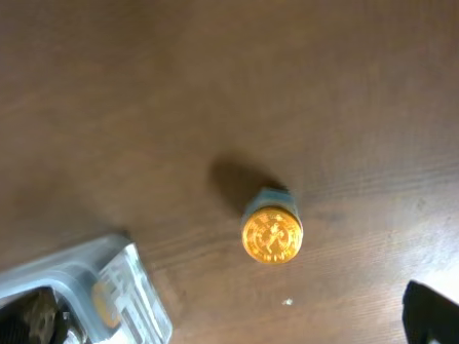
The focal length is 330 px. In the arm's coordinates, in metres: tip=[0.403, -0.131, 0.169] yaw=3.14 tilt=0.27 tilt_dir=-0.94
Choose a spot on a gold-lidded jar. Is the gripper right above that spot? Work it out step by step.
Gold-lidded jar: at (272, 227)
Spot straight below the gripper: (255, 181)
Offset right in the image ~ 0.015 m
Offset up in the image ~ -0.020 m
Image right, in the arm's axes = (cos(yaw), sin(yaw)) = (cos(3.14), sin(3.14)) = (-1.000, 0.002)
Image up, in the arm's axes = (-sin(yaw), cos(yaw)) = (-0.002, -1.000)
Move = offset right * image right + offset up * image up = 0.015 * (-1.000, 0.002) + (-0.020) * (-0.002, -1.000) = (-0.015, 0.020) m
Target = tip + move = (0.403, -0.131) + (-0.015, 0.020) = (0.388, -0.111) m
Length of the move = sqrt((-0.015)**2 + 0.020**2) = 0.025 m
Lined up (within 0.02 m)? 0.025 >= 0.02, so no
